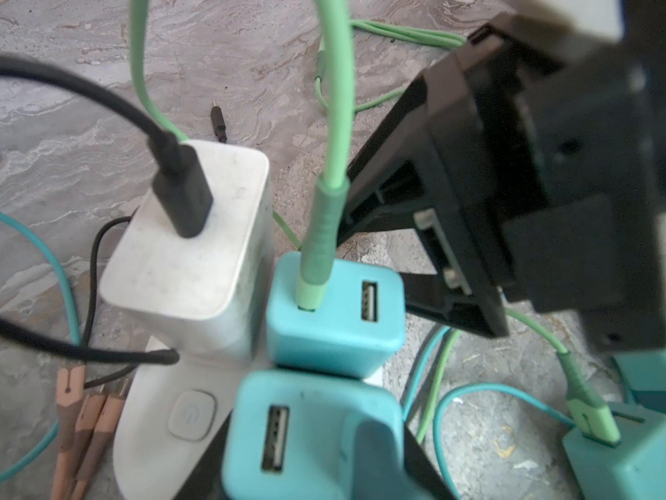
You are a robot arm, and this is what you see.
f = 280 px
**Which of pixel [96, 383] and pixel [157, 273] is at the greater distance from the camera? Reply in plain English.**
My answer is pixel [96, 383].

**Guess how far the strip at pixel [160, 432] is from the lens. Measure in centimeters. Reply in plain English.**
The strip at pixel [160, 432] sits about 10.2 centimeters away.

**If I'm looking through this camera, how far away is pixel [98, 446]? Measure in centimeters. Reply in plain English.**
It's 11.8 centimeters away.

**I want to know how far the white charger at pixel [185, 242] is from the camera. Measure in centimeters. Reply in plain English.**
That's 7.2 centimeters.

